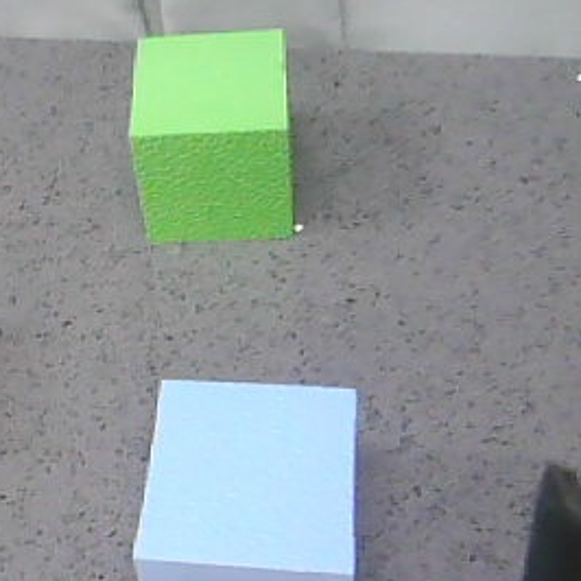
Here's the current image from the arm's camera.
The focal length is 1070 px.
Edge to edge, the green cube spans 6 centimeters.
In the real world, the longest dimension of the green cube is about 8 centimeters.
